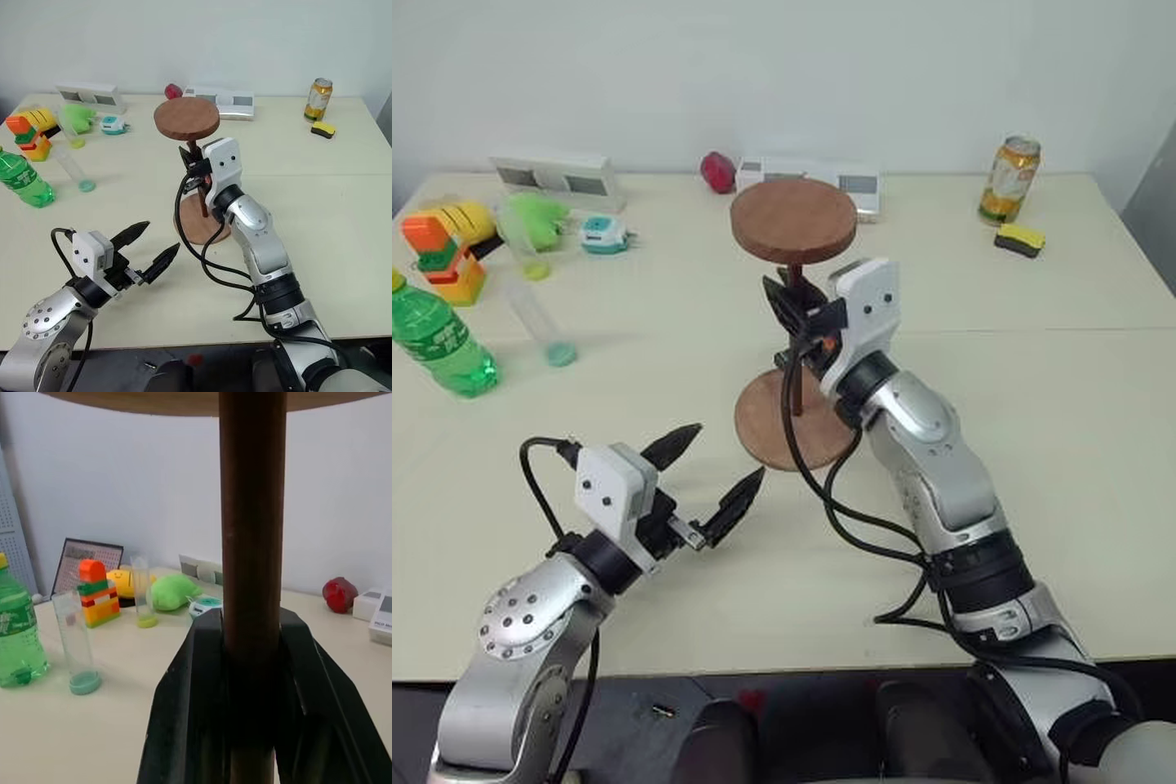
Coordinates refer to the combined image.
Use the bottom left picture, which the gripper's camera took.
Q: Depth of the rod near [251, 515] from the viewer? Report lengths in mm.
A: 63 mm.
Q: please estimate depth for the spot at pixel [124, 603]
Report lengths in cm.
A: 67.3 cm.
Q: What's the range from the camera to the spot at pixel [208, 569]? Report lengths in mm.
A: 665 mm.
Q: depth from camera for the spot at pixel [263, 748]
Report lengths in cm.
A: 7.2 cm.
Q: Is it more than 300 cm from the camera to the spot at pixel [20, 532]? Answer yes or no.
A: No.
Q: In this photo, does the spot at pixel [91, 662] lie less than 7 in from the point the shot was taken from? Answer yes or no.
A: No.
